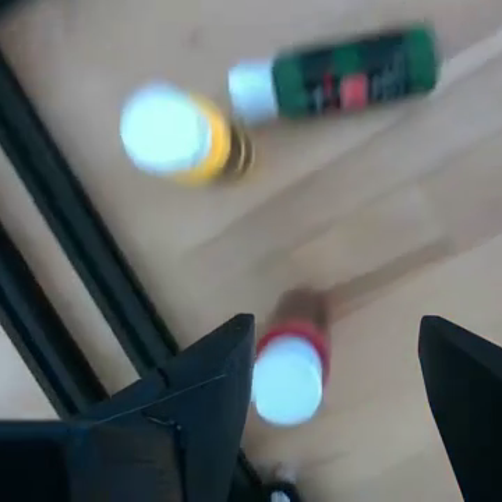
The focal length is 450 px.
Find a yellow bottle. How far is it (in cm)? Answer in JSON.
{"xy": [175, 134], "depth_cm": 15.7}
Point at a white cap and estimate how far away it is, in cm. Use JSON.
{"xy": [290, 377], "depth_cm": 16.1}
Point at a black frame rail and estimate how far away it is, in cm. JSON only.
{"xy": [74, 227], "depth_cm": 24.7}
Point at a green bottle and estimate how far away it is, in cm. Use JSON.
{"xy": [339, 75], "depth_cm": 21.1}
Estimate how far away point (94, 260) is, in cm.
24.8
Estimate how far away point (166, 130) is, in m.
0.155
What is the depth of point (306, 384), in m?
0.161
